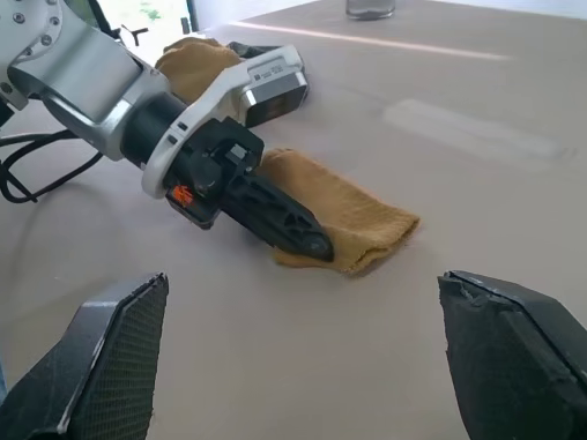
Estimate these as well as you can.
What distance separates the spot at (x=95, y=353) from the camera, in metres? Depth: 0.063 m.
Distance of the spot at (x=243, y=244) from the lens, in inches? Roughly 11.6 in from the viewpoint.
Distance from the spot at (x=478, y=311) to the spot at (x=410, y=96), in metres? Around 0.430 m.
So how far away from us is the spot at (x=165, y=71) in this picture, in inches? Approximately 19.8 in.
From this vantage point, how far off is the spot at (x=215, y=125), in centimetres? I'd estimate 26.0 cm.
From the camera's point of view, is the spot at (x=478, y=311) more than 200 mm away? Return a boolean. False
